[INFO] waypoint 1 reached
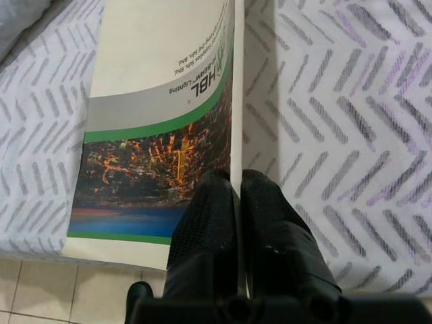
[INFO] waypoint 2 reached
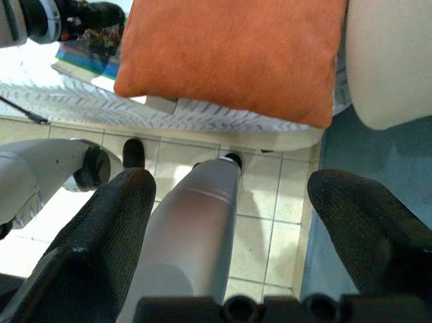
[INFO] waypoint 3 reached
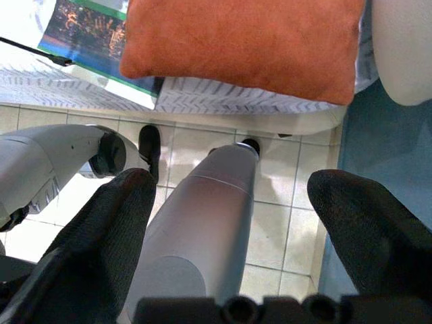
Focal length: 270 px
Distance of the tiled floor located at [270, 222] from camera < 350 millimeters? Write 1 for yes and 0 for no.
0
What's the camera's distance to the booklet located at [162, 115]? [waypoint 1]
about 196 millimeters
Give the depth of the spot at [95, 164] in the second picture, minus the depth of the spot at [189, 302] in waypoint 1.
406 millimeters
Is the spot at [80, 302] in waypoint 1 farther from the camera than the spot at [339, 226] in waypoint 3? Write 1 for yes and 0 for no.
1
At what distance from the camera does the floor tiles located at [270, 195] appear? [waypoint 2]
about 780 millimeters
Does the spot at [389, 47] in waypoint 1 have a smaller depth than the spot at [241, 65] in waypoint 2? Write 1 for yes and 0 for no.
1
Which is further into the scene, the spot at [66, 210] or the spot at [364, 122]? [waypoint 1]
the spot at [66, 210]
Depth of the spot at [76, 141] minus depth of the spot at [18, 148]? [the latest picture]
about 101 millimeters
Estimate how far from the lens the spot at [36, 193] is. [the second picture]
about 334 millimeters
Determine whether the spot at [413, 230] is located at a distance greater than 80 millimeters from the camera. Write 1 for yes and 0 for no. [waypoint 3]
0
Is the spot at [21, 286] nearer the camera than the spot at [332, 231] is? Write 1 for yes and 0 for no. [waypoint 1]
0
